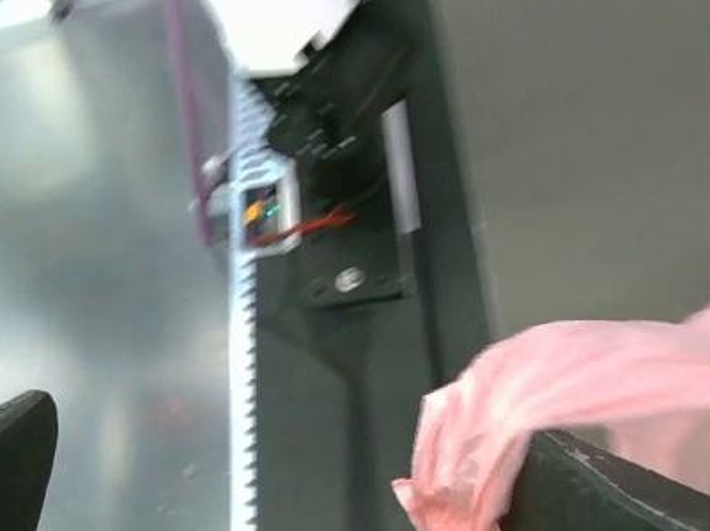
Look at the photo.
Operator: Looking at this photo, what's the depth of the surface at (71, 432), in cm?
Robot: Estimated at 45.1 cm.
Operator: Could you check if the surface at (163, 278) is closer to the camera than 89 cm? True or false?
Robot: true
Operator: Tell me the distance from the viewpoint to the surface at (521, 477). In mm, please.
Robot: Looks like 122 mm.
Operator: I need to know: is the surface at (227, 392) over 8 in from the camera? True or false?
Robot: true
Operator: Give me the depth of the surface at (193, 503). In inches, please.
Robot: I'd estimate 16.3 in.
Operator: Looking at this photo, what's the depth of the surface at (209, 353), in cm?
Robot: Roughly 46.3 cm from the viewpoint.
